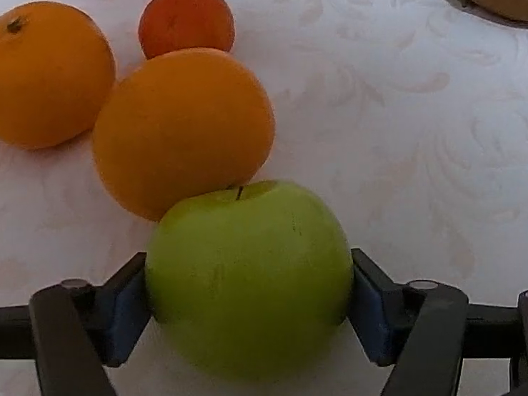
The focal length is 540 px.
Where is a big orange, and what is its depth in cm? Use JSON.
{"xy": [183, 131], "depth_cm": 14.5}
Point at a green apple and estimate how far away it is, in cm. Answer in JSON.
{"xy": [248, 285], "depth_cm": 11.2}
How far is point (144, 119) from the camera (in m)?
0.146
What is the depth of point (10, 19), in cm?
18.1
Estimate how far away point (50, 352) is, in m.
0.076
